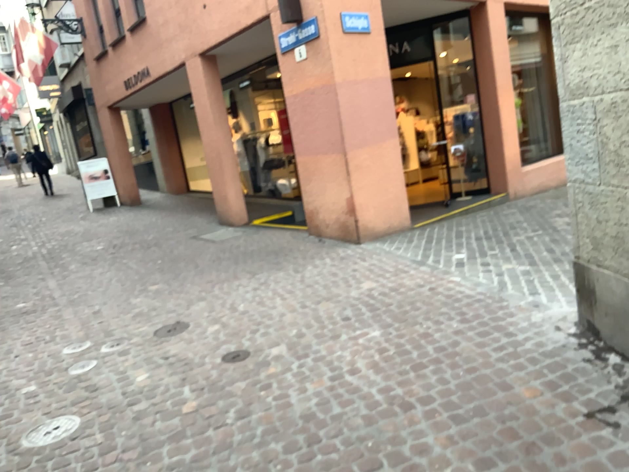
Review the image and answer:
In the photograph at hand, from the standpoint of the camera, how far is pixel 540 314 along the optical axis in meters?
3.38

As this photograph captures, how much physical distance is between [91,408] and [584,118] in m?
3.19

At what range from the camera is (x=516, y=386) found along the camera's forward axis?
8.61 feet

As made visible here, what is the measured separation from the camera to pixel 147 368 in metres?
3.61

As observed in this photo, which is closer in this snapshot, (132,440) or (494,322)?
(132,440)

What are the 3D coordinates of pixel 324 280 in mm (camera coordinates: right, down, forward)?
(142, 407, 4883)

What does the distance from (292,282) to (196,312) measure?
3.07ft

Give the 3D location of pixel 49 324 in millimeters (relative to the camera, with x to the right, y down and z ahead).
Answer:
(-2395, 813, 4867)

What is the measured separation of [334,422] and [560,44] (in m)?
2.27

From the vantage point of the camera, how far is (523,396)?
2.53 m

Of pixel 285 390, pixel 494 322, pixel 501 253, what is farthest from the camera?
pixel 501 253

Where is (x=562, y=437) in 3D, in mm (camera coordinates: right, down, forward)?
(1061, 841, 2207)

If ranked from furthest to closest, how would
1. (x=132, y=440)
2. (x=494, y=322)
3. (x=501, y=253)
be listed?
1. (x=501, y=253)
2. (x=494, y=322)
3. (x=132, y=440)

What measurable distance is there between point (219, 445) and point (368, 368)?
96 cm

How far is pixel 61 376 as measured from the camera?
12.2ft

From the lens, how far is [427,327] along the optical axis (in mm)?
3502

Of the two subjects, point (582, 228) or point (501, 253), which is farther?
point (501, 253)

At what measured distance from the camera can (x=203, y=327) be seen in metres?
4.21

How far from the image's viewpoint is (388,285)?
4.46m

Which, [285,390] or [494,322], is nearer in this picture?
[285,390]

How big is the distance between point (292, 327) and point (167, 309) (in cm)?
144

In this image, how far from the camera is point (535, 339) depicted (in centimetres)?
306

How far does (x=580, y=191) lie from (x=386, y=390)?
1481 millimetres
